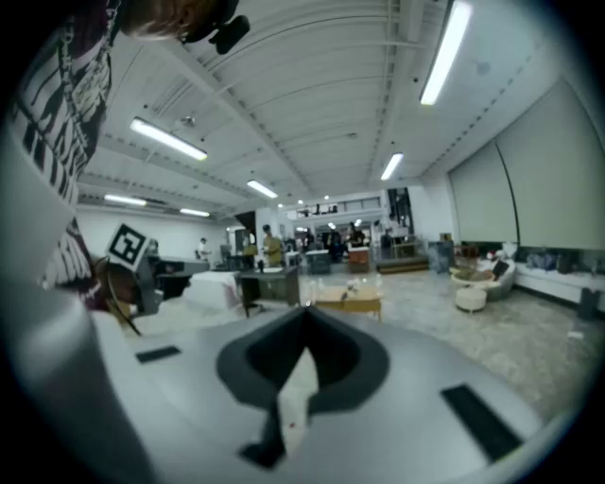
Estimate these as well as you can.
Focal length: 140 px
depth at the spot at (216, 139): 1.8 m
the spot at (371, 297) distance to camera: 1.4 m
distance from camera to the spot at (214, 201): 4.6 m
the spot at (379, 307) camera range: 1.3 m
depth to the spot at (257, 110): 1.4 m
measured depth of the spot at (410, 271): 3.4 m
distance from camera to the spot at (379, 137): 2.1 m
